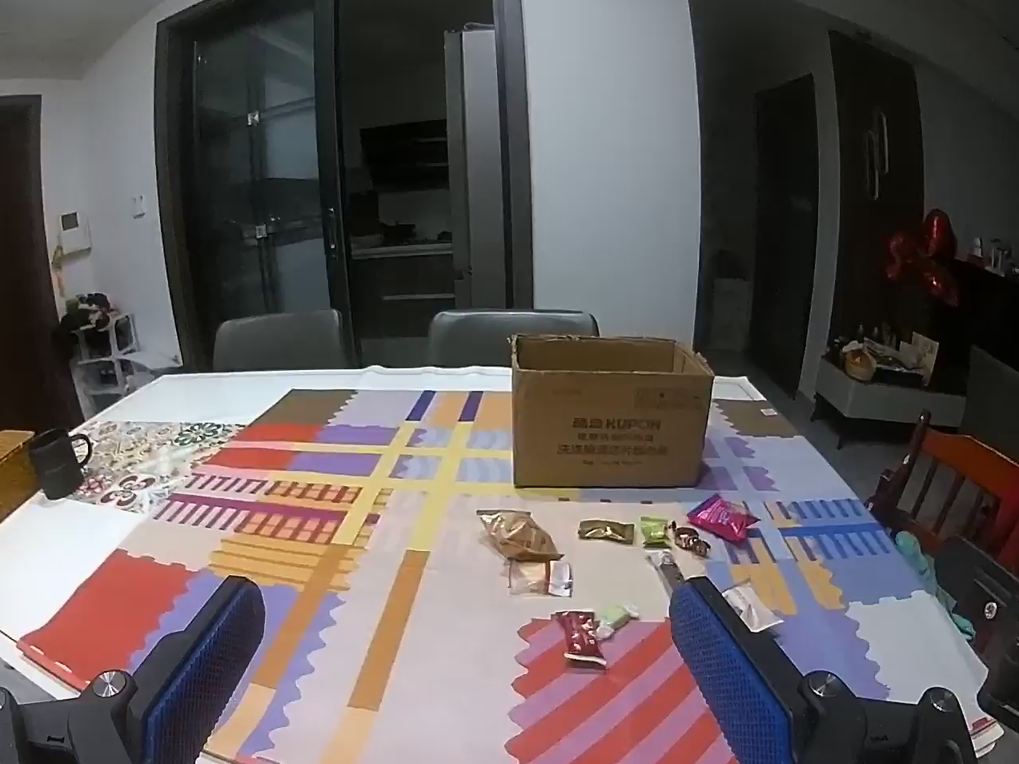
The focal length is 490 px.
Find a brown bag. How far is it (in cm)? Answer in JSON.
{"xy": [523, 533], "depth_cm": 46.3}
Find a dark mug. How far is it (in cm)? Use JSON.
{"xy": [58, 463], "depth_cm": 59.1}
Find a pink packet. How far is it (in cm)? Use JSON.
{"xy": [721, 517], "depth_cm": 47.7}
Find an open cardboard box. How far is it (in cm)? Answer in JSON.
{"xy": [607, 417], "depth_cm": 53.7}
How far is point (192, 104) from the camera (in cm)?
154.5
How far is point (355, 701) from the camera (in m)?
0.331
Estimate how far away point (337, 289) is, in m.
1.844
